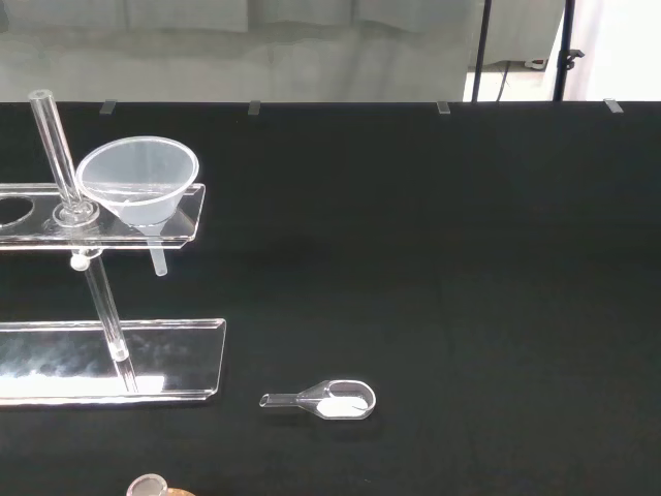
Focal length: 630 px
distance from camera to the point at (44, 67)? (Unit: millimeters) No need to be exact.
1446mm.
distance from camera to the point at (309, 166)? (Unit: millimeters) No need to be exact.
905mm.
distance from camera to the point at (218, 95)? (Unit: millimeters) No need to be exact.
1519mm.
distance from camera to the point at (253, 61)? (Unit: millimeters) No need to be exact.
1464mm.
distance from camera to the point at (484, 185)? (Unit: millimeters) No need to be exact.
876mm.
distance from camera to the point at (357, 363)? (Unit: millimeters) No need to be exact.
631mm.
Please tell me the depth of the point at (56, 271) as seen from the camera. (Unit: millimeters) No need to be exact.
728mm.
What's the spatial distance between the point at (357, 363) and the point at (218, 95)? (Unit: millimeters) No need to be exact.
1055mm.
